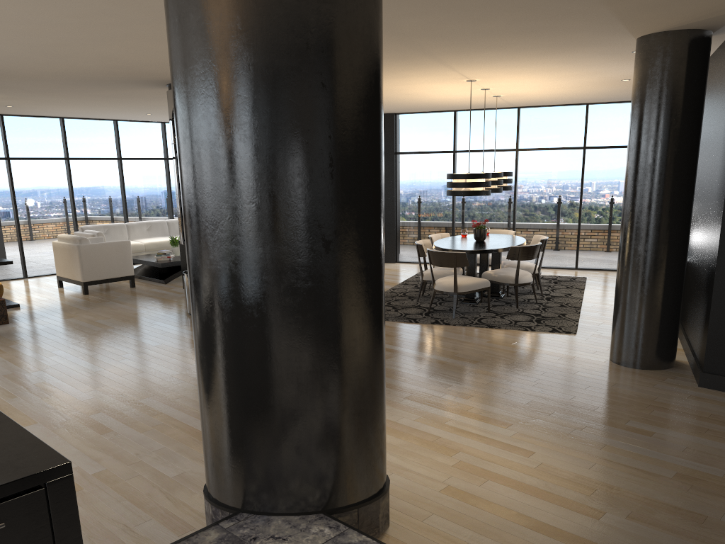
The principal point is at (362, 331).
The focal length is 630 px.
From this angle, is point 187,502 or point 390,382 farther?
point 390,382

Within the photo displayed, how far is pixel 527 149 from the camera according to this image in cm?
1069

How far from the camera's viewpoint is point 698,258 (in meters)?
5.71

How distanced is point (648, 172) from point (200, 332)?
4070 mm

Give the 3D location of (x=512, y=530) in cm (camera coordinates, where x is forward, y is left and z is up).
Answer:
(308, -74, -98)

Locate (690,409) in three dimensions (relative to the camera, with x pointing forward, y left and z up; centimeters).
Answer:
(458, -240, -56)

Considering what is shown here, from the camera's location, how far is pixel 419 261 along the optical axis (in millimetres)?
8218

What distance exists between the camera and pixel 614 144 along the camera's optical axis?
1022 cm

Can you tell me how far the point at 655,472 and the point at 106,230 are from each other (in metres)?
10.6

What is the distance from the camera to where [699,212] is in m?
5.89

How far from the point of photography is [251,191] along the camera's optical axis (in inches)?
98.0

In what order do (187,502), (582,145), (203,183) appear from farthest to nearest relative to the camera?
1. (582,145)
2. (187,502)
3. (203,183)

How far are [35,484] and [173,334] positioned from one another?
5.69 meters

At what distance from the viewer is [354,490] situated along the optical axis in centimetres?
289

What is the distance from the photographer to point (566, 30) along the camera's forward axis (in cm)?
476

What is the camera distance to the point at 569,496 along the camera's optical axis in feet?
11.1

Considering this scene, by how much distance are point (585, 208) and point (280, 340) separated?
9.23 m

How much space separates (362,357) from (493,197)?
905 centimetres

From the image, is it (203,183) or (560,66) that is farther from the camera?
(560,66)

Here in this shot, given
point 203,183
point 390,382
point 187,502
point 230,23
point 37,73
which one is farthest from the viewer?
point 37,73

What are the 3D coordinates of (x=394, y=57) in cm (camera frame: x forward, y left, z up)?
(574, -30, 252)

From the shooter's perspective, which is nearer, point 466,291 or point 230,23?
point 230,23

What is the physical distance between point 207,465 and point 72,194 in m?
10.0
